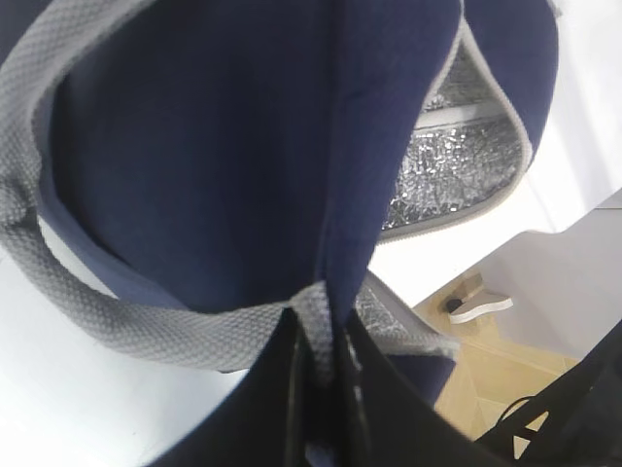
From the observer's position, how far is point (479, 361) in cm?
151.8

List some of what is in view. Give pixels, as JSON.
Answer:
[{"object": "bag", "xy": [215, 146]}, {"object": "grey handle", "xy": [118, 322]}]

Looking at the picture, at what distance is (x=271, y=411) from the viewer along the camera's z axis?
7.4 cm

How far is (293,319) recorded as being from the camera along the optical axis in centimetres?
10.7

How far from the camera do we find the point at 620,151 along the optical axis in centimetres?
49.7

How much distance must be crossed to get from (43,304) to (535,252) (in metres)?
1.23

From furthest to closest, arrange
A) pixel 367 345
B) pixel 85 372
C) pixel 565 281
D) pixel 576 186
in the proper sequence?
pixel 565 281 > pixel 576 186 > pixel 85 372 > pixel 367 345

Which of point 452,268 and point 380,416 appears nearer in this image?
point 380,416

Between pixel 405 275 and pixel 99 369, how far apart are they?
0.21m

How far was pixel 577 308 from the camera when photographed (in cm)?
121.1

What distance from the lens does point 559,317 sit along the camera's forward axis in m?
1.27

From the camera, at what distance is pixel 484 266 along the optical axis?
1.43 m

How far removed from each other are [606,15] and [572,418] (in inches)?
16.41

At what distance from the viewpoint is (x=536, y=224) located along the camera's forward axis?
0.43 meters

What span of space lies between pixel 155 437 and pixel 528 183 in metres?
0.35

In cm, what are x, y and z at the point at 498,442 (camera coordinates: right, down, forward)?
(22.0, 26.4, 56.7)

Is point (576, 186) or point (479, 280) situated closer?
point (576, 186)

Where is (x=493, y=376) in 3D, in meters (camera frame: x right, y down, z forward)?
(0.586, 0.510, 1.547)
